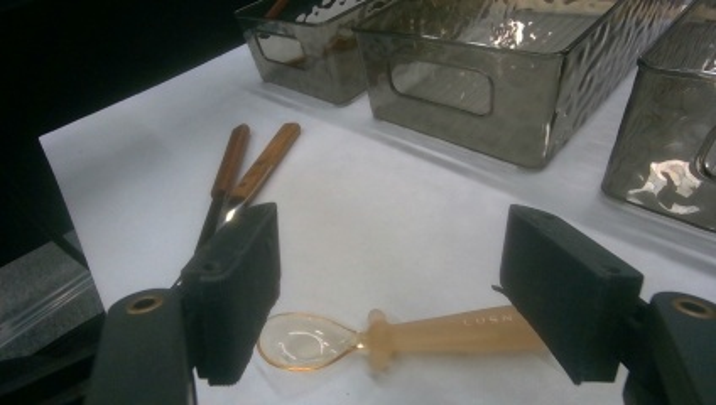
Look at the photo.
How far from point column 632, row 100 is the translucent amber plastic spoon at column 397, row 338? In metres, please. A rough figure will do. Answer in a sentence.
distance from the translucent amber plastic spoon at column 397, row 338 to point column 632, row 100 is roughly 0.15 m

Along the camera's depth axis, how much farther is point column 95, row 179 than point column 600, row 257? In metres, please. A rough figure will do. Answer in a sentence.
From the camera, point column 95, row 179 is more distant than point column 600, row 257 by 0.27 m.

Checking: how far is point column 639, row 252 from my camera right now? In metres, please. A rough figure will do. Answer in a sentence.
The distance from the camera to point column 639, row 252 is 0.18 m.

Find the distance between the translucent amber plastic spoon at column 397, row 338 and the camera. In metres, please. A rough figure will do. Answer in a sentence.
The z-distance from the camera to the translucent amber plastic spoon at column 397, row 338 is 0.16 m.

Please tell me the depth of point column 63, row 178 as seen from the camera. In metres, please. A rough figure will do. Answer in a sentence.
From the viewpoint of this photo, point column 63, row 178 is 0.35 m away.

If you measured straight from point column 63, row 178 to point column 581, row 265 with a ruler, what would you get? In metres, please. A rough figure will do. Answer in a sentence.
In the real scene, point column 63, row 178 and point column 581, row 265 are separated by 0.44 m, point to point.

